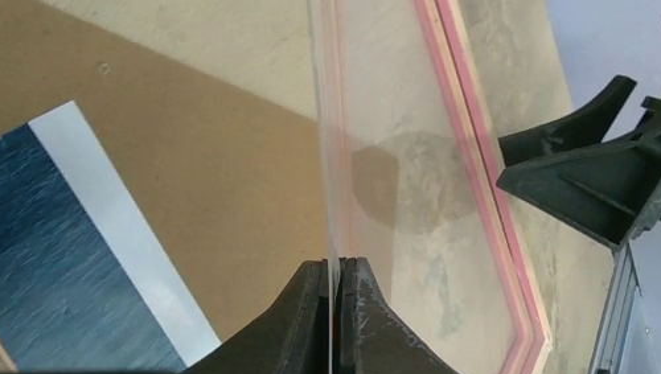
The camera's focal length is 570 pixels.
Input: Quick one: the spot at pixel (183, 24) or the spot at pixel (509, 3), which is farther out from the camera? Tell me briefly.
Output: Probably the spot at pixel (509, 3).
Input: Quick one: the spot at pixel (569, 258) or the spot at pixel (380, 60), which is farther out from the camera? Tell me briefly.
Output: Probably the spot at pixel (569, 258).
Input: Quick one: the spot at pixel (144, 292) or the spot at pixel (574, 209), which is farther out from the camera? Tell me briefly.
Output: Probably the spot at pixel (574, 209).
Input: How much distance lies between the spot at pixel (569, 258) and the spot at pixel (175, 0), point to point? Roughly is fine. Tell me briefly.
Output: Just about 47 cm.
